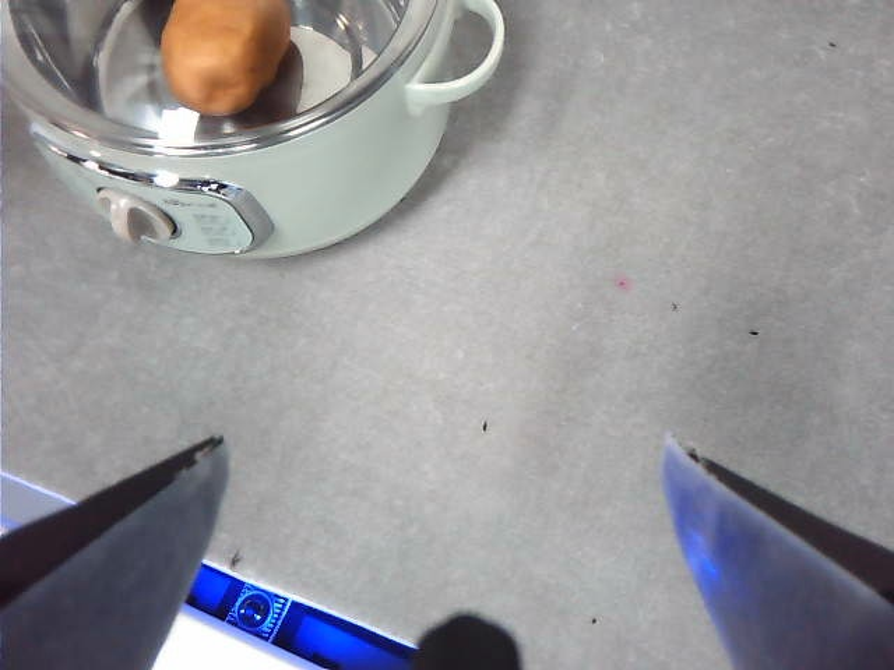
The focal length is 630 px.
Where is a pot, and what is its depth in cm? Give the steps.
Location: (321, 168)
Endpoints: (30, 129), (444, 129)
Size in the image = 444 − 30 = 414 px
Physical size ≈ 21.8 cm
Distance from the camera = focal length × physical size / size in the image = 630 × 21.8 / 414 = 33.2 cm
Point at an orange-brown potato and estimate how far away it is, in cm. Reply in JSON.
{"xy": [224, 52], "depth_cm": 34.2}
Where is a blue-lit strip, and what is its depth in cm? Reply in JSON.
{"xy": [264, 614], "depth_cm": 5.3}
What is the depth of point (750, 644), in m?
0.054
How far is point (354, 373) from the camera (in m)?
0.400
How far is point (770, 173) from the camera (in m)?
0.449
